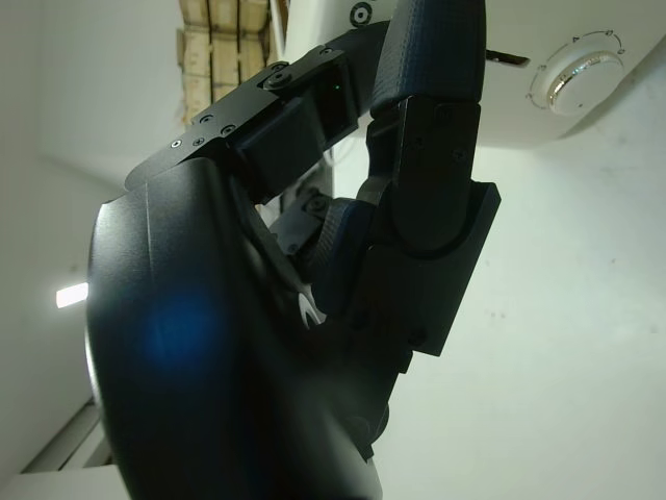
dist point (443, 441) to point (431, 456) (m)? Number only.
0.04
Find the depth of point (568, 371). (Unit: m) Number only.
0.19
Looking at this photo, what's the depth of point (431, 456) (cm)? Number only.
34
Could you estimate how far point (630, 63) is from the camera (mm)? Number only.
136
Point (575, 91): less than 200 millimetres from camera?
Yes.
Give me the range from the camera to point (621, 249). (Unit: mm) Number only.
164
